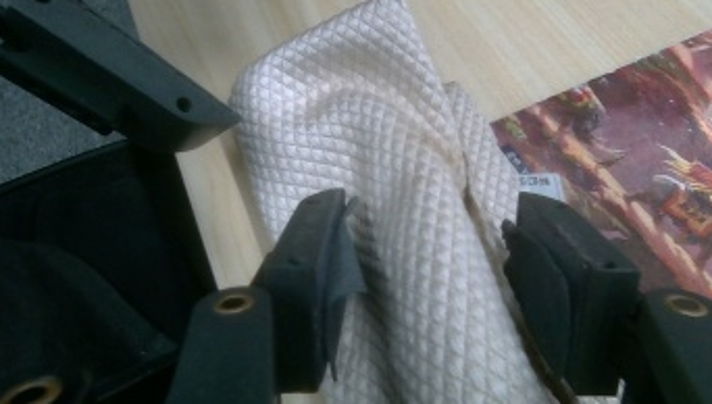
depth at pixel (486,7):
0.163m
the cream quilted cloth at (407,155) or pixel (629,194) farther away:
Pixel (629,194)
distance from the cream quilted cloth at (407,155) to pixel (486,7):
0.102m
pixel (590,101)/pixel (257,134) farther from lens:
Pixel (590,101)
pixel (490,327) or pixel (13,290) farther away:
Pixel (13,290)
